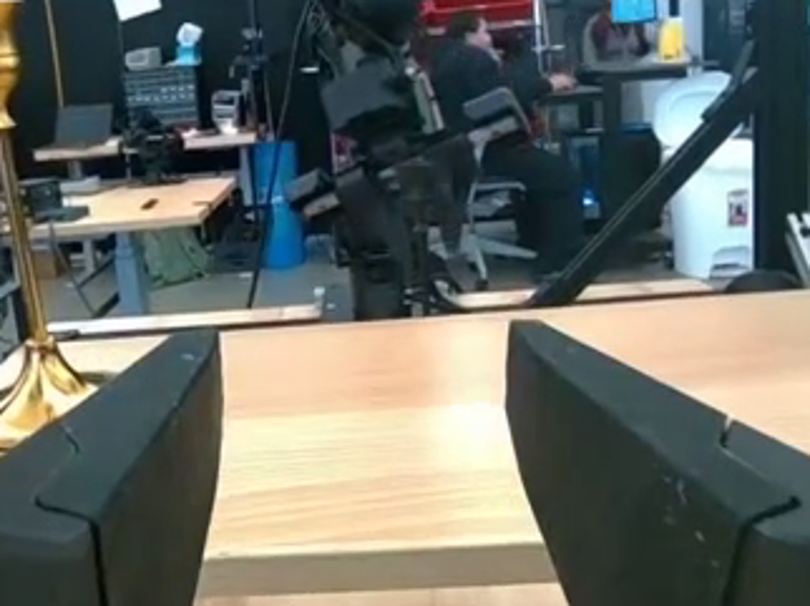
Q: Is the gold holder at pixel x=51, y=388 located on the left relative to the gripper in this image?
[A] No
[B] Yes
A: [B] Yes
Q: Going by the picture from the wrist, should the gripper shift up or shift down to point at the gold holder?
[A] up
[B] down
A: [B] down
Q: What's the distance from my viewpoint to the gold holder?
[A] 62.6 centimeters
[B] 31.4 centimeters
A: [B] 31.4 centimeters
